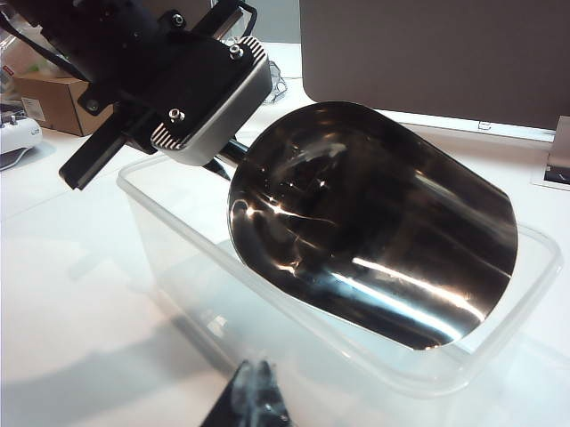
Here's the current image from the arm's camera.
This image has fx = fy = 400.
Checking the point at column 81, row 378 against the point at column 451, row 36, the one with less depth is the point at column 81, row 378.
Looking through the camera, the point at column 552, row 350 is about 278 millimeters away.
Taking depth into account, the point at column 451, row 36 and the point at column 552, row 350 are 443 millimeters apart.
Relative to the camera, the point at column 33, row 294 sits at a depth of 357 millimeters.
The distance between the lens and the point at column 138, row 300 is 345 millimeters.
The range from the camera to the point at column 447, row 67 is 585 millimeters.
